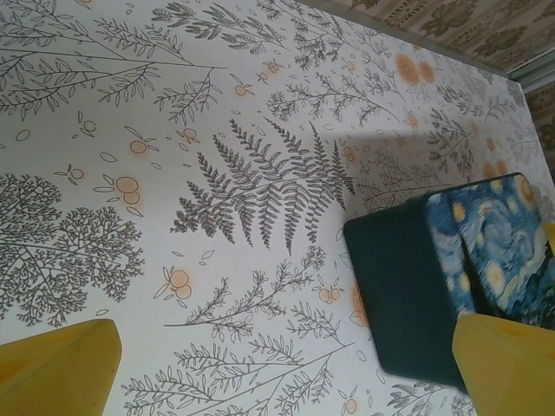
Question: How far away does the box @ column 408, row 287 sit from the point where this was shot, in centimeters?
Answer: 22.3 centimeters

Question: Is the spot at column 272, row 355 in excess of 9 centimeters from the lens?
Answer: yes

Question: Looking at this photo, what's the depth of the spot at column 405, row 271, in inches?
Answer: 8.8 inches

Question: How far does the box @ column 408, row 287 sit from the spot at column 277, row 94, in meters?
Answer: 0.172 meters

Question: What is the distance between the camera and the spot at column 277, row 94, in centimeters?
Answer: 26.5 centimeters

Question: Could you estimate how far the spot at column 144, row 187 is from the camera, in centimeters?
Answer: 19.2 centimeters

